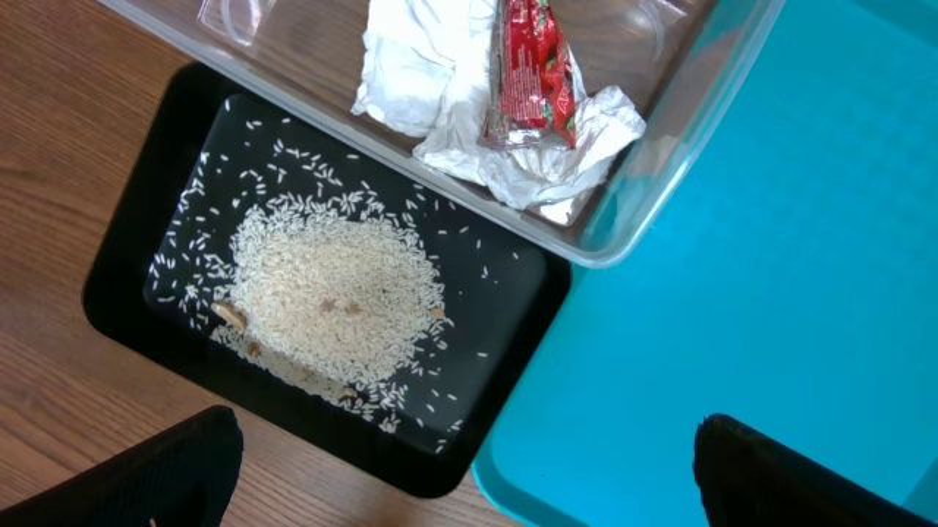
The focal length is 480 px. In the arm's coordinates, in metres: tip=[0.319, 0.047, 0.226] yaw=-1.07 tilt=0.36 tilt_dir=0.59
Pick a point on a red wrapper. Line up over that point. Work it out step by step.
Red wrapper: at (529, 119)
Going straight down, the gripper lands at: (480, 282)
Offset right in the image: about 0.026 m
Offset up in the image: about 0.098 m
Image right, in the arm's axes = (cos(yaw), sin(yaw)) = (cos(-1.07), sin(-1.07)) = (0.480, -0.877)
Image up, in the arm's axes = (-sin(yaw), cos(yaw)) = (0.877, 0.480)
Move = offset right * image right + offset up * image up = 0.026 * (0.480, -0.877) + 0.098 * (0.877, 0.480) = (0.098, 0.024) m
Target = tip + move = (0.319, 0.047) + (0.098, 0.024) = (0.417, 0.071) m
Length of the move = sqrt(0.098^2 + 0.024^2) = 0.101 m
Lined up to begin with (within 0.02 m)? 0.101 >= 0.02, so no
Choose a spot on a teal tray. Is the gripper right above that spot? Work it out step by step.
Teal tray: at (759, 319)
Going straight down, the gripper lands at: (480, 282)
Offset right in the image: about 0.188 m
Offset up in the image: about -0.022 m
Image right, in the arm's axes = (cos(yaw), sin(yaw)) = (cos(-1.07), sin(-1.07)) = (0.480, -0.877)
Image up, in the arm's axes = (-sin(yaw), cos(yaw)) = (0.877, 0.480)
Move = offset right * image right + offset up * image up = 0.188 * (0.480, -0.877) + (-0.022) * (0.877, 0.480) = (0.071, -0.175) m
Target = tip + move = (0.319, 0.047) + (0.071, -0.175) = (0.390, -0.128) m
Length of the move = sqrt(0.071^2 + (-0.175)^2) = 0.189 m
Lined up (within 0.02 m)? 0.189 >= 0.02, so no
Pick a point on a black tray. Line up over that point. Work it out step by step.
Black tray: at (138, 321)
Going straight down, the gripper lands at: (480, 282)
Offset right in the image: about -0.237 m
Offset up in the image: about -0.030 m
Image right, in the arm's axes = (cos(yaw), sin(yaw)) = (cos(-1.07), sin(-1.07)) = (0.480, -0.877)
Image up, in the arm's axes = (-sin(yaw), cos(yaw)) = (0.877, 0.480)
Move = offset right * image right + offset up * image up = -0.237 * (0.480, -0.877) + (-0.030) * (0.877, 0.480) = (-0.140, 0.193) m
Target = tip + move = (0.319, 0.047) + (-0.140, 0.193) = (0.179, 0.240) m
Length of the move = sqrt((-0.140)^2 + 0.193^2) = 0.238 m
Lined up to begin with (within 0.02 m)? 0.238 >= 0.02, so no
